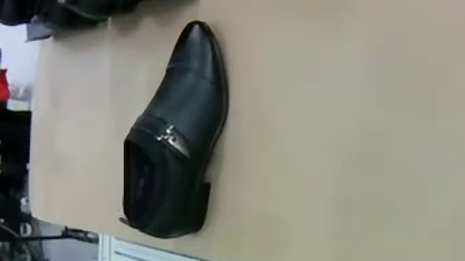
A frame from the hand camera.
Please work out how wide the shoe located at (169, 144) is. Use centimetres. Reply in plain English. The shoe located at (169, 144) has a width of 10.1 centimetres.
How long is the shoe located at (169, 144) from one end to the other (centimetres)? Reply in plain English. The estimate for the length of the shoe located at (169, 144) is 27.2 centimetres.
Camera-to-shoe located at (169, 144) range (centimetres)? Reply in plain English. The shoe located at (169, 144) sits 55.0 centimetres from the camera.
